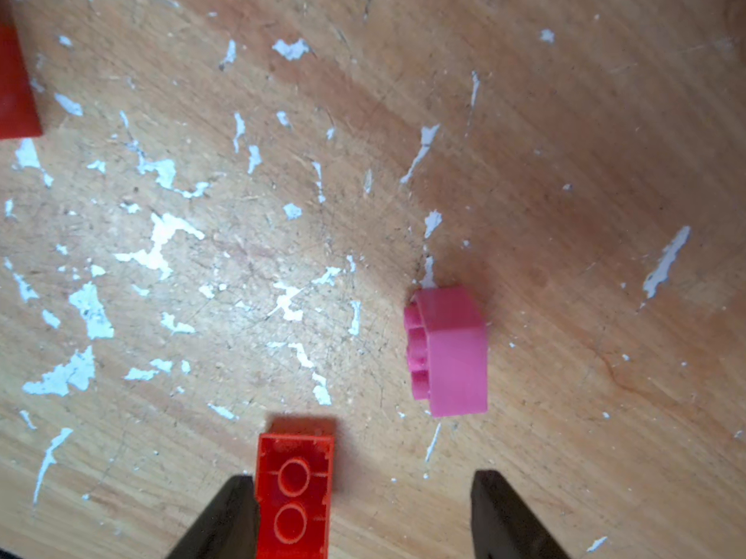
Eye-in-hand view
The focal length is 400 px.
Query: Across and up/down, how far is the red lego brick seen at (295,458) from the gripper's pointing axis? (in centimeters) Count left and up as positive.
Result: [3.1, -6.0]
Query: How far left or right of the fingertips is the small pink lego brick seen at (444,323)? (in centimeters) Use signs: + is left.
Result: -2.5
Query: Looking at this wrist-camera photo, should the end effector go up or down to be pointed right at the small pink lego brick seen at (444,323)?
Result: up
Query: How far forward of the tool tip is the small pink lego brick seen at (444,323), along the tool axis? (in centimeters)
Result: 4.7
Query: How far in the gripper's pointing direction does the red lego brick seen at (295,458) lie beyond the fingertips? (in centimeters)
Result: 5.9
